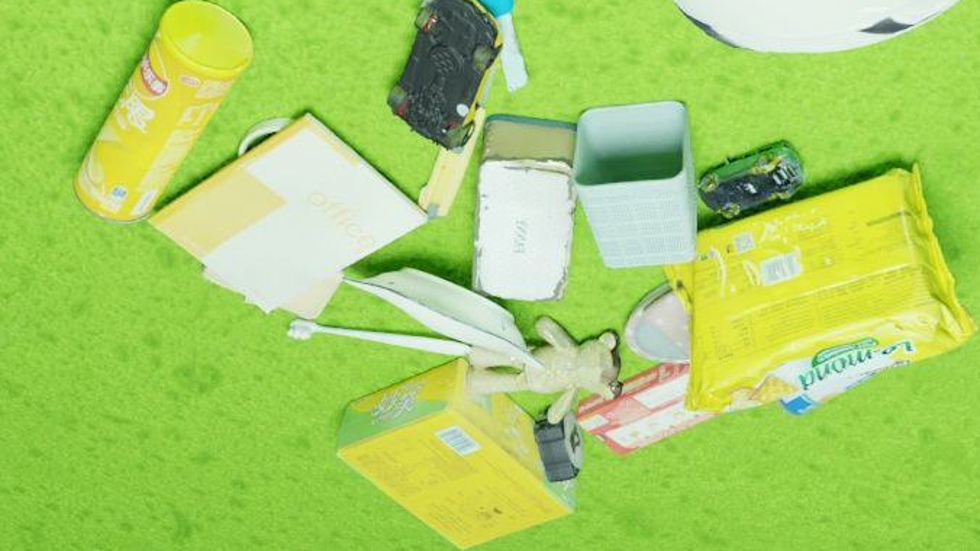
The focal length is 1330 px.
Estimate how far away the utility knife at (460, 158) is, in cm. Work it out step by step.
Edge pixels: (496, 68), (427, 216)
Physical size parallel to the image plane ≈ 13.6 cm
Size in pixels = sqrt((496 - 427)^2 + (216 - 68)^2) = 163 px
Distance from the camera = focal length * physical size / size in pixels = 1330 * 13.6 / 163 = 111.0 cm
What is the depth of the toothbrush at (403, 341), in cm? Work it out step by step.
Edge pixels: (287, 328), (470, 348)
Physical size parallel to the image plane ≈ 17.7 cm
Size in pixels = sqrt((470 - 287)^2 + (348 - 328)^2) = 184 px
Distance from the camera = focal length * physical size / size in pixels = 1330 * 17.7 / 184 = 127.9 cm
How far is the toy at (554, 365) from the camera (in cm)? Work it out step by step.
Edge pixels: (467, 355), (620, 390)
Physical size parallel to the image plane ≈ 15.1 cm
Size in pixels = sqrt((620 - 467)^2 + (390 - 355)^2) = 157 px
Distance from the camera = focal length * physical size / size in pixels = 1330 * 15.1 / 157 = 127.9 cm
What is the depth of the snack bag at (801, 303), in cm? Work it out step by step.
Edge pixels: (686, 406), (970, 317)
Physical size parallel to the image plane ≈ 24.5 cm
Size in pixels = sqrt((970 - 686)^2 + (406 - 317)^2) = 298 px
Distance from the camera = focal length * physical size / size in pixels = 1330 * 24.5 / 298 = 109.3 cm
